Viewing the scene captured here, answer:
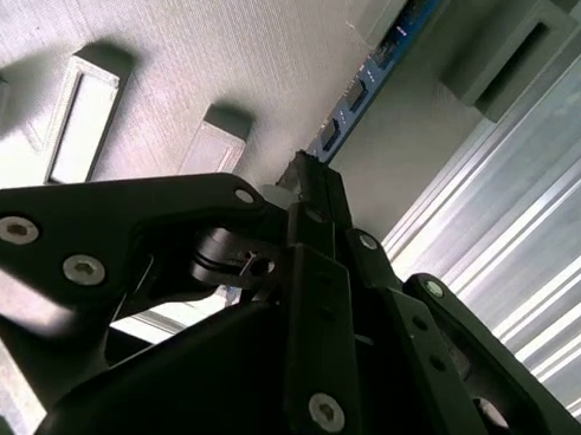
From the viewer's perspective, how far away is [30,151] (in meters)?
0.181

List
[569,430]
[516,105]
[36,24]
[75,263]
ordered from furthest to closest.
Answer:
[516,105]
[36,24]
[569,430]
[75,263]

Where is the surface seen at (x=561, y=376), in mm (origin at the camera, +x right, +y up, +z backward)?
(148, -87, -257)

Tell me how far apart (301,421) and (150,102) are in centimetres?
13.7

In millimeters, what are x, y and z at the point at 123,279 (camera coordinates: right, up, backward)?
(-27, -10, -76)

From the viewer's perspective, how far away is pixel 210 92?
0.168 meters

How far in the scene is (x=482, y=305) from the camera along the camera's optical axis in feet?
0.755

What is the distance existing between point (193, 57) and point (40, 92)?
5.9cm

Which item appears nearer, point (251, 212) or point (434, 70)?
point (251, 212)

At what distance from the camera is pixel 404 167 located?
0.605 ft

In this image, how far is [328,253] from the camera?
0.110 meters

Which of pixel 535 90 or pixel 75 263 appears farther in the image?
pixel 535 90

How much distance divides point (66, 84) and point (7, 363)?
11.4cm

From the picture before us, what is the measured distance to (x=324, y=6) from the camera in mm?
152

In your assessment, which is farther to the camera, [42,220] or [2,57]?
[2,57]

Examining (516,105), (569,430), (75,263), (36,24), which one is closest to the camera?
(75,263)

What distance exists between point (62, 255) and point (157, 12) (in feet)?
0.356

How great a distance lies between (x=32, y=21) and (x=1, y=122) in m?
0.043

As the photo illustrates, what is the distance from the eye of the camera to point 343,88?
0.167 metres

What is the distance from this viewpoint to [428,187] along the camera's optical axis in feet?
0.636

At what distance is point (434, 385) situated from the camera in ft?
0.262

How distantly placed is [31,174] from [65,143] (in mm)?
31

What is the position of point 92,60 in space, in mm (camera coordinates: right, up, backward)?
(-65, 52, -152)
